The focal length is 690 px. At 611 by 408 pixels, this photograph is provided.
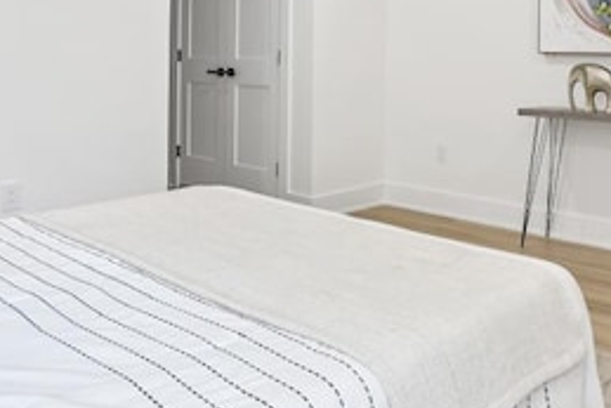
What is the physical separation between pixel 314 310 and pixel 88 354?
1.35 feet

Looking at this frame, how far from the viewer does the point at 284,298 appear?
1.49 meters

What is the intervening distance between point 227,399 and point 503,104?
372 centimetres

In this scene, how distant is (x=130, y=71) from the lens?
3719mm

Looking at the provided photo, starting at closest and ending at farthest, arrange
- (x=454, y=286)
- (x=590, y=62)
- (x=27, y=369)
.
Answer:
(x=27, y=369) → (x=454, y=286) → (x=590, y=62)

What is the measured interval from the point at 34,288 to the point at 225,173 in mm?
3877

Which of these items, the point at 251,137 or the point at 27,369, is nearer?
the point at 27,369

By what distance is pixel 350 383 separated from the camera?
3.80 ft

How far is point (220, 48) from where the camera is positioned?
534 cm

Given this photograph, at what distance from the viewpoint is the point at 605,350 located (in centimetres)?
263

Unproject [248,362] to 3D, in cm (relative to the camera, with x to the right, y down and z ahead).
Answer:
(-8, 25, 121)

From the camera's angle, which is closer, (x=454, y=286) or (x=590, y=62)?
(x=454, y=286)

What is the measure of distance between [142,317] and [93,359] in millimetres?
181

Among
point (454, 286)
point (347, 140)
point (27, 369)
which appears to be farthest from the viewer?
point (347, 140)

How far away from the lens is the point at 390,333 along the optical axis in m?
1.30

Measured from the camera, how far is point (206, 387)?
3.70ft

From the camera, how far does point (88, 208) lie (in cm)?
229

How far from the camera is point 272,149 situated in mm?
4954

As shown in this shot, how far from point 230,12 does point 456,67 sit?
5.89 feet

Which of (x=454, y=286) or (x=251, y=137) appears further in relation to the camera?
(x=251, y=137)

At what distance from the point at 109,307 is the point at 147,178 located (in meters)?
2.49

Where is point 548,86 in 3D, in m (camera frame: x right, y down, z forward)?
(1.53, -0.74, 4.12)

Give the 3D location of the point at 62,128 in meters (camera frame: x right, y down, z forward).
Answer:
(-1.17, -0.39, 3.53)
